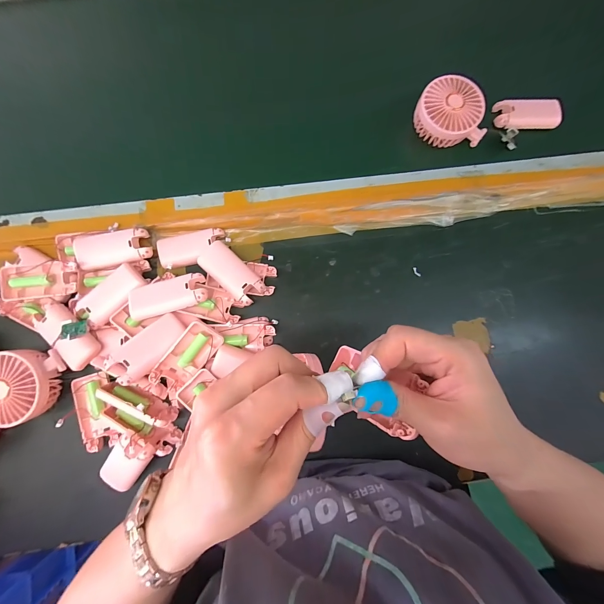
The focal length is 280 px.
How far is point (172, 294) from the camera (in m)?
0.34
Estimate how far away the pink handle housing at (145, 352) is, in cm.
33.9
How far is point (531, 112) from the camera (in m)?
0.41
